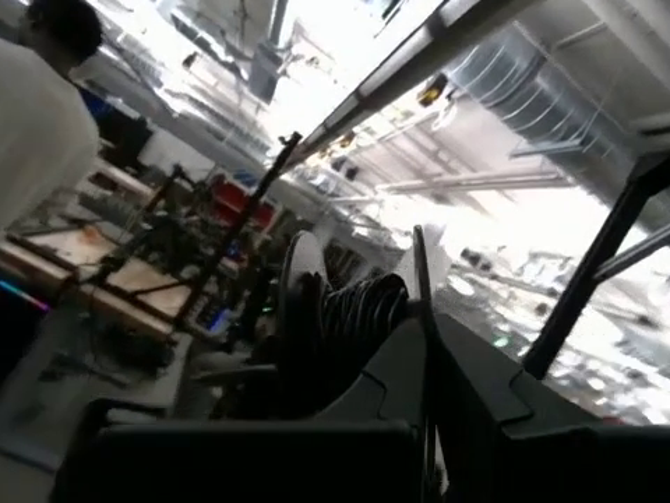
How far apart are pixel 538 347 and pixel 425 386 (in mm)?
722

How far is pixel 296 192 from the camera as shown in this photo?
5.635 meters

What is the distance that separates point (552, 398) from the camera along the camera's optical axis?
0.061 meters

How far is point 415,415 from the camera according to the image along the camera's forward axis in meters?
0.060

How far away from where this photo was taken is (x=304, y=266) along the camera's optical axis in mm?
132

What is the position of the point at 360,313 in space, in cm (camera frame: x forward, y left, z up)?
(11.9, -0.7, -1.6)

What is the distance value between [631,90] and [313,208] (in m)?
3.760

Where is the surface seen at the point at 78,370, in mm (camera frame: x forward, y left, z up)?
(2870, 1533, -721)

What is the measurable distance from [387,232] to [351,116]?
8.216 feet

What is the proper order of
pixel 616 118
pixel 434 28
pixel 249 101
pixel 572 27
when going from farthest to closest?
pixel 249 101
pixel 616 118
pixel 572 27
pixel 434 28

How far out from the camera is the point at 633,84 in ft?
8.010

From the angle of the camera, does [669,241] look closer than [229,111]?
Yes

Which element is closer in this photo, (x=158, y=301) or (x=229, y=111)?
(x=158, y=301)

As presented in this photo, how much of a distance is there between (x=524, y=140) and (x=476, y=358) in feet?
10.560

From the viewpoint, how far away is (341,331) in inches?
4.76

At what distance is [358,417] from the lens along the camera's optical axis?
0.060 metres

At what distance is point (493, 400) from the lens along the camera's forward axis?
2.45 inches

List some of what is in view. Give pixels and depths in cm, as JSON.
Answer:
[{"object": "reel", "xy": [339, 324], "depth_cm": 12.1}]
